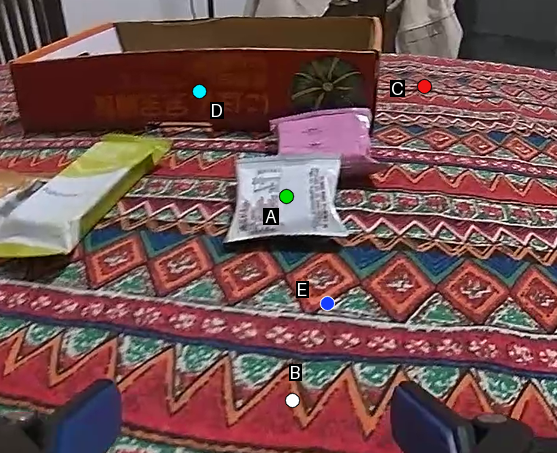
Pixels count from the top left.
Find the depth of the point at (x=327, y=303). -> 23.2cm
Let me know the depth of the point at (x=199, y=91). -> 41.8cm
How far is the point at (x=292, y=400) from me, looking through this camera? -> 18.3cm
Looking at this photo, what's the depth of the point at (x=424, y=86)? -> 56.4cm
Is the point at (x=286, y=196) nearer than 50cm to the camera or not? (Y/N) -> Y
